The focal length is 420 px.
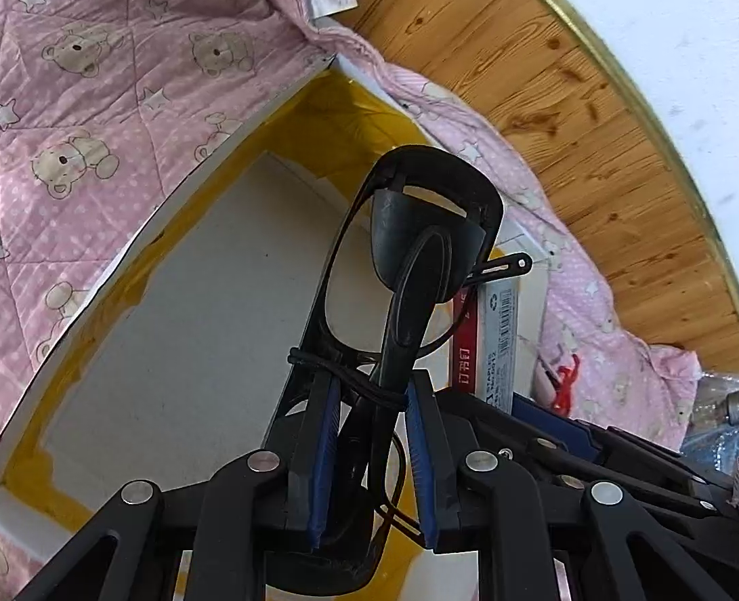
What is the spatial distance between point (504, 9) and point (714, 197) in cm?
35.4

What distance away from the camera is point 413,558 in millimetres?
216

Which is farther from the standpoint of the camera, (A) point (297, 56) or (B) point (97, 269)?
(A) point (297, 56)

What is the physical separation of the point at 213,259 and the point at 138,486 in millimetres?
219

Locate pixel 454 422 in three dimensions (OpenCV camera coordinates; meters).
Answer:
(0.021, 0.030, 0.097)

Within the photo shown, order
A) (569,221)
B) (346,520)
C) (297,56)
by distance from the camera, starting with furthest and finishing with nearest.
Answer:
(569,221), (297,56), (346,520)

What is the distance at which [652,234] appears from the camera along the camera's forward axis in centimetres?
46.3

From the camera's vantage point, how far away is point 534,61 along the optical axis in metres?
0.355

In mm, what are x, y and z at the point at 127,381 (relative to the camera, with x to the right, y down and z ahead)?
(-145, 51, 217)

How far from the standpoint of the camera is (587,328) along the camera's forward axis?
54.0cm

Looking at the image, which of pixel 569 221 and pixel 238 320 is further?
pixel 569 221

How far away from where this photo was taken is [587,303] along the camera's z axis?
517 millimetres

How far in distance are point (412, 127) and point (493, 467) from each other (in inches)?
9.20

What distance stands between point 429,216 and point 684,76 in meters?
0.417

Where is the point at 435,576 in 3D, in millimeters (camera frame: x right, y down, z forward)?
(37, 155, 193)

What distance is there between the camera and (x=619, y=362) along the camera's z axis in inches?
22.37

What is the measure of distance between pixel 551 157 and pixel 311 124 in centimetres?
30.8

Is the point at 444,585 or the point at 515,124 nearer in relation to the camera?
the point at 444,585

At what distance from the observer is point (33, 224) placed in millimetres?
195

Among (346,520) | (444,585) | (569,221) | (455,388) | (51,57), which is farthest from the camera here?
(569,221)

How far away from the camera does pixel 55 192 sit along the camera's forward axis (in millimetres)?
206

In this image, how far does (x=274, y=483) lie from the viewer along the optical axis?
77 millimetres

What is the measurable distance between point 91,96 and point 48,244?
5.09 inches
